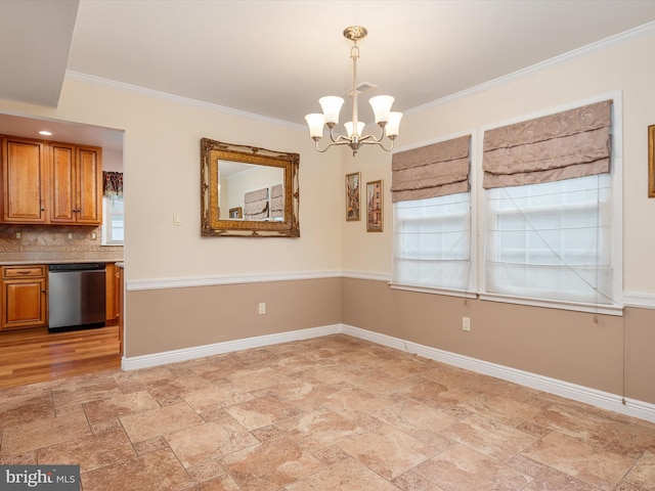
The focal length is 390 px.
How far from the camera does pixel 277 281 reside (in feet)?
14.3

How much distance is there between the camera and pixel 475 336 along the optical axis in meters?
3.40

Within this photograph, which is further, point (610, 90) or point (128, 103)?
point (128, 103)

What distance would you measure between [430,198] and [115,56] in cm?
285

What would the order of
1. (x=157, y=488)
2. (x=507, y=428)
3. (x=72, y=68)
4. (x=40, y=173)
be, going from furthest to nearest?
(x=40, y=173)
(x=72, y=68)
(x=507, y=428)
(x=157, y=488)

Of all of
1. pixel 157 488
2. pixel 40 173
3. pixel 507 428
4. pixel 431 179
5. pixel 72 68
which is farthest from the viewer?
pixel 40 173

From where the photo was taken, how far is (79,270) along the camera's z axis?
5.13 m

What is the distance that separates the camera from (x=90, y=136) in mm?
4695

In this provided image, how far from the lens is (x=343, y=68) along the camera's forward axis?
9.89 ft

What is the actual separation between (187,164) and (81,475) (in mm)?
2661

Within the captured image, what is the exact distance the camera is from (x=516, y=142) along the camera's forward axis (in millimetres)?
3066

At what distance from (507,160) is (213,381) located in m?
2.95

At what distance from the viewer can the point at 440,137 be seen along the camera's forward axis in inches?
145

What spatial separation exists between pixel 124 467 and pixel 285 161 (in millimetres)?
3216

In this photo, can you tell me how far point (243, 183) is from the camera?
4059 mm

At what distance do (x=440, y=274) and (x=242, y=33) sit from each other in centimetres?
259

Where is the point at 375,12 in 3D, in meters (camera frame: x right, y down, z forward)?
(0.28, -1.36, 2.29)

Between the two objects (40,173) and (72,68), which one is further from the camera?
(40,173)

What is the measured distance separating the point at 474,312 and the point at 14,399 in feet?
11.8

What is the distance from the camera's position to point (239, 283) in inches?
161

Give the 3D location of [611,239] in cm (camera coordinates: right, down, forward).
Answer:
(189, -4, 260)

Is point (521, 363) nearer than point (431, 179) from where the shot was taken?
Yes

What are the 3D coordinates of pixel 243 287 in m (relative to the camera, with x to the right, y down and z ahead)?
(-0.89, 0.45, 4.11)
